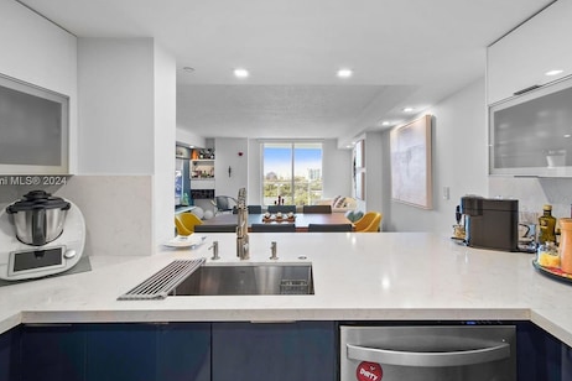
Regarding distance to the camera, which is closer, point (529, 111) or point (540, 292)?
point (540, 292)

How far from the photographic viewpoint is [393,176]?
16.5ft

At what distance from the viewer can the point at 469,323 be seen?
3.30ft

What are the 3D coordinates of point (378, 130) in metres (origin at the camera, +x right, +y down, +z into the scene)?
(1.75, -1.13, 5.46)

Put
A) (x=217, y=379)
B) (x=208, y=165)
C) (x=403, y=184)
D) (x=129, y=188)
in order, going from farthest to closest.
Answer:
(x=208, y=165)
(x=403, y=184)
(x=129, y=188)
(x=217, y=379)

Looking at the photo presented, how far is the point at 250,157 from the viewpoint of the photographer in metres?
8.52

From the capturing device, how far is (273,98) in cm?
420

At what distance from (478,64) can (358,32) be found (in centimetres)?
118

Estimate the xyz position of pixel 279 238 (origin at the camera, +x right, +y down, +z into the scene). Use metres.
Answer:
(-0.04, 0.35, 2.23)

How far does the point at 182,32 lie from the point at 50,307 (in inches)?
58.1

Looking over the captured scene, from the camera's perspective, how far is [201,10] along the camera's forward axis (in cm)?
152

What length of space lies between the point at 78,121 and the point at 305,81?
5.32ft

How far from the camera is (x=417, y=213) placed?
4.16m

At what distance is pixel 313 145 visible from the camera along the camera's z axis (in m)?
8.65

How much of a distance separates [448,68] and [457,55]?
0.28 m

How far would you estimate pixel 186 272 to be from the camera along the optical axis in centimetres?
145

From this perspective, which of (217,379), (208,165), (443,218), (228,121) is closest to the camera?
(217,379)

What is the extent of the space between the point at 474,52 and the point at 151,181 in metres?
2.26

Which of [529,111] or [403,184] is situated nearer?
[529,111]

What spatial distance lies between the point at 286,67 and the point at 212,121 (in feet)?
13.5

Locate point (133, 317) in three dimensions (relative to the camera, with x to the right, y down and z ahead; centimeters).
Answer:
(-51, 43, 107)

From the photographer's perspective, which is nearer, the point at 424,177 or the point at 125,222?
the point at 125,222

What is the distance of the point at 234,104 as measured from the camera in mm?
4601
